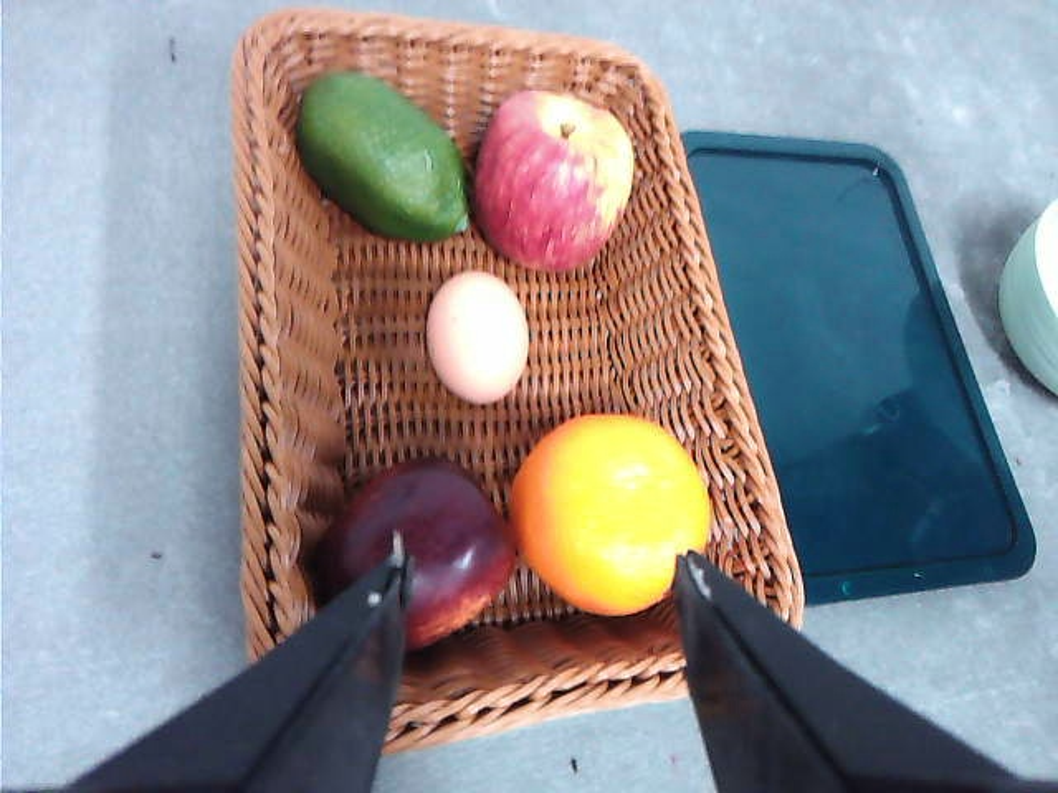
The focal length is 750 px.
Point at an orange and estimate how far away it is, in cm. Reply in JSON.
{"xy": [607, 499], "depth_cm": 27.3}
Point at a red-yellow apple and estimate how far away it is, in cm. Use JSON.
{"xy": [552, 180], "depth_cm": 31.4}
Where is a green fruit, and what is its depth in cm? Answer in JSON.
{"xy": [376, 156], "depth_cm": 31.4}
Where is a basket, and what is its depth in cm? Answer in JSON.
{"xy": [343, 395], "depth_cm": 32.5}
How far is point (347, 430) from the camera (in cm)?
31.9
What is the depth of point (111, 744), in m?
0.264
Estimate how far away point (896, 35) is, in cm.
55.3
